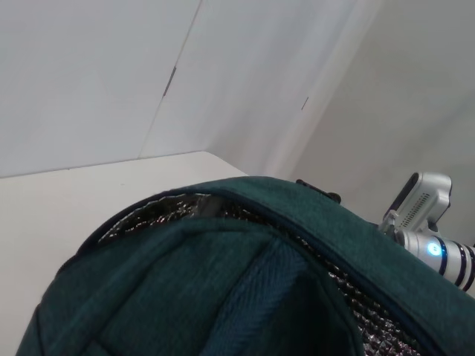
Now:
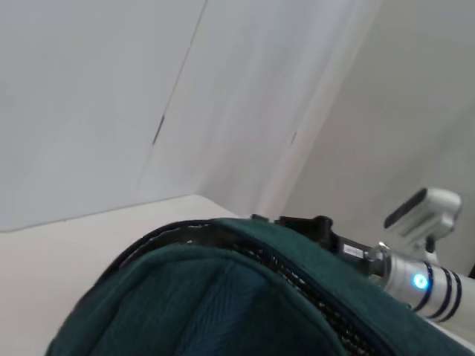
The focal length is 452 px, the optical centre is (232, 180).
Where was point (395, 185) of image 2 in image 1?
[407, 150]
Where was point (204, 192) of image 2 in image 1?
[213, 149]
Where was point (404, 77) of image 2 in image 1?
[423, 38]
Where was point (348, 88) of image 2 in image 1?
[364, 48]
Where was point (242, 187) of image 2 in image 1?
[252, 147]
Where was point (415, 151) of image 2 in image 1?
[429, 115]
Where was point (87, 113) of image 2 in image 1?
[96, 59]
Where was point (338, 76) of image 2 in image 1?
[355, 35]
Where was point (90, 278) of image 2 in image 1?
[98, 227]
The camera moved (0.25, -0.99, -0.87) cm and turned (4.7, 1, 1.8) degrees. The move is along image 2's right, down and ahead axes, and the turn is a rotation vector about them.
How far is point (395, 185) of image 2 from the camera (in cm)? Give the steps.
In image 1: (407, 150)
Lens distortion: small
With the camera's turn undone = (407, 150) rotated by (-4.7, -1, -1.8) degrees = (397, 182)
Disparity in y = 182 - 185 = -3 px, too small to triangulate
Estimated depth: about 158.3 cm
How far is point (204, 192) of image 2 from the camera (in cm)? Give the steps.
In image 1: (213, 149)
Lens distortion: small
With the camera's turn undone = (213, 149) rotated by (-4.7, -1, -1.8) degrees = (205, 187)
Disparity in y = 187 - 192 = -5 px, too small to triangulate
Estimated depth: about 90.6 cm
